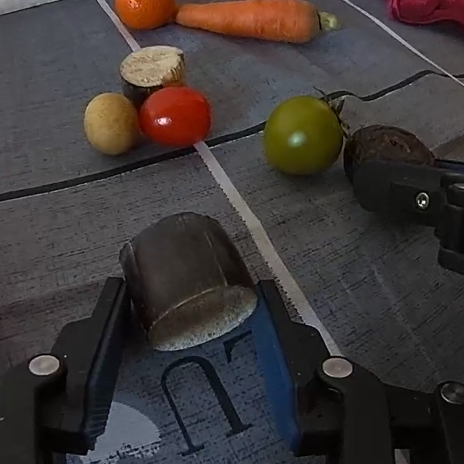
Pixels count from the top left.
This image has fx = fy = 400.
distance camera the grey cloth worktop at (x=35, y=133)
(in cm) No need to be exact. 18 centimetres
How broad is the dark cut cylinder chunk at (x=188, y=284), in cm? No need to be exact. 3 centimetres
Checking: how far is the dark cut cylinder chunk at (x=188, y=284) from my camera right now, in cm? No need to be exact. 10 centimetres
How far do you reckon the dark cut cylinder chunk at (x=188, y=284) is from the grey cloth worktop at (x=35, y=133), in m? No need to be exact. 0.12 metres
